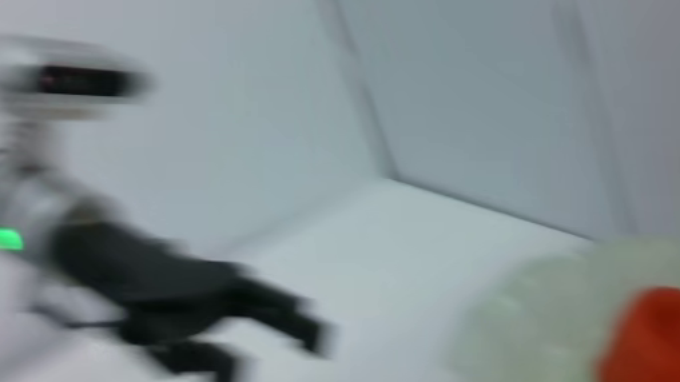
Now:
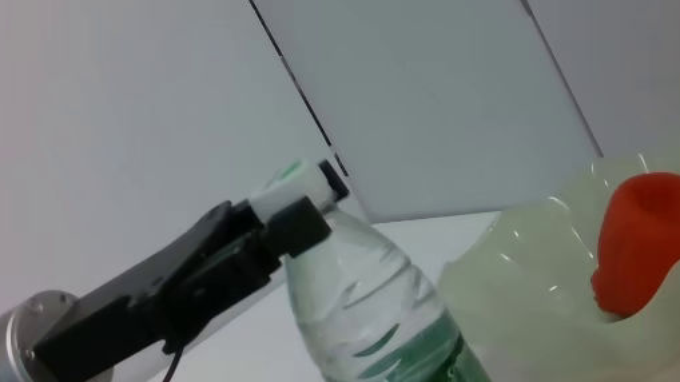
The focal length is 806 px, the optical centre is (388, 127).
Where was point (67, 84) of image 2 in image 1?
out of view
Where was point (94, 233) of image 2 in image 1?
[92, 130]
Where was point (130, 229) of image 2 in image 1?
[127, 131]
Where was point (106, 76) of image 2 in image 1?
out of view
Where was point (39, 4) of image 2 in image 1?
out of view
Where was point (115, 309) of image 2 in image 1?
moved
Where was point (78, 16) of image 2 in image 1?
out of view
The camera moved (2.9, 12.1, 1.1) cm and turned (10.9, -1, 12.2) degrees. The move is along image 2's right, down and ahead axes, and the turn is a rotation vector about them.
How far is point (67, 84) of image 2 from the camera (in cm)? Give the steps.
Match in image 1: out of view, so can't triangulate
Estimated depth ≈ 82.9 cm
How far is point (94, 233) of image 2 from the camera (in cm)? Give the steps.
Match in image 1: (92, 130)
Lens distortion: small
Corrected for the turn = (92, 130) rotated by (-10.9, 1, -12.2) degrees = (124, 347)
Parallax in y = 347 - 233 = 114 px
Pixels from centre = 347 - 127 = 220 px
Depth = (focal length · move down - pixels from centre · move ahead) / parallax = (806 · 12.1 - 220 · 1.1) / 114 = (9752.6 - 242) / 114 = 9510.6 / 114 = 83.4 cm
